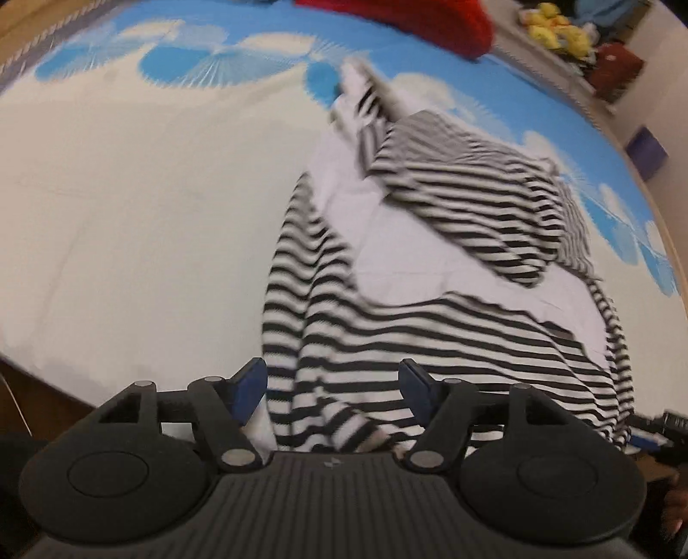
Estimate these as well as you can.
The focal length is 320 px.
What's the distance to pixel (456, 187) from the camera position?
About 0.317m

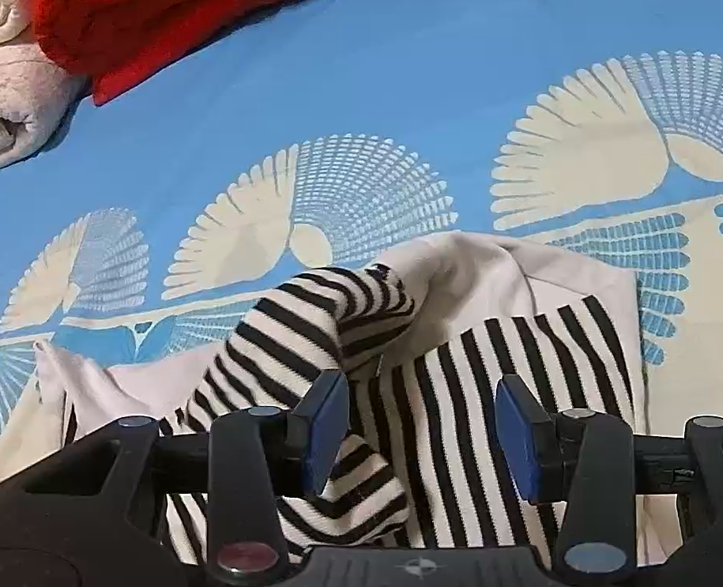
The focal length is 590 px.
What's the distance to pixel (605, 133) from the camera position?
About 0.386m

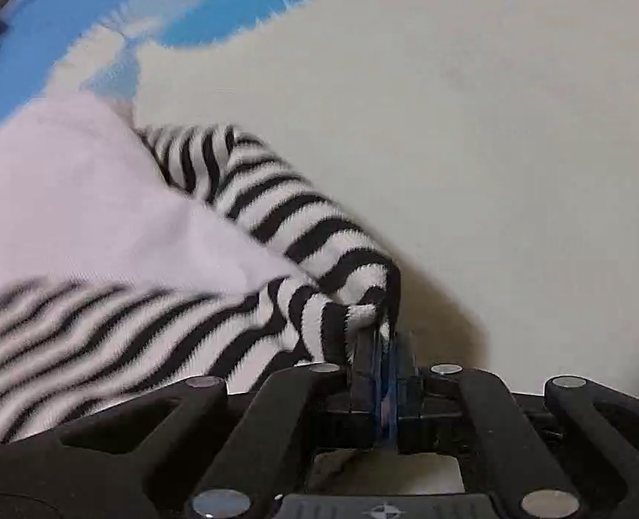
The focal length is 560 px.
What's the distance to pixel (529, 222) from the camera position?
About 0.235m

